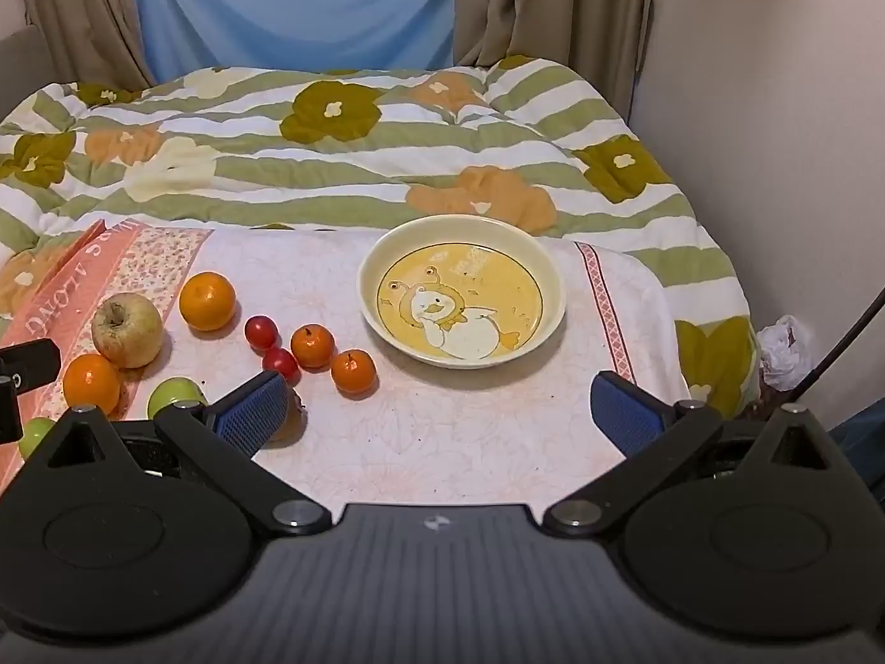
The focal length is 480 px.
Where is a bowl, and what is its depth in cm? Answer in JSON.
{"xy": [458, 291], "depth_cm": 47.5}
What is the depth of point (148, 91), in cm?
136.5
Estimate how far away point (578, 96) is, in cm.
114.6
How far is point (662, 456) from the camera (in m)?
0.069
